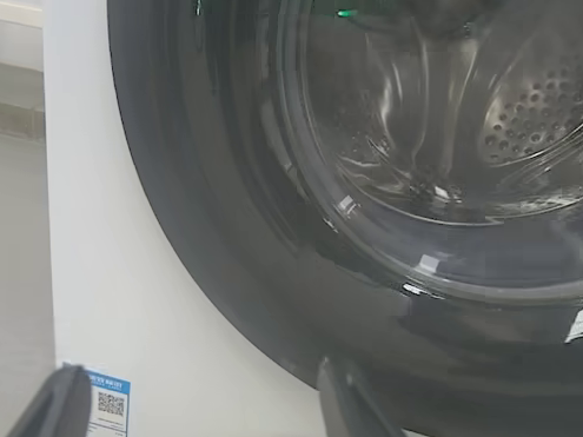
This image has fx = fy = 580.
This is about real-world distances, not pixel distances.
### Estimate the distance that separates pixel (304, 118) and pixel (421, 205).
106 mm.

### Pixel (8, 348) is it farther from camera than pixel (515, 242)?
Yep.

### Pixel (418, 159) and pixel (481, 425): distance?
194 mm.

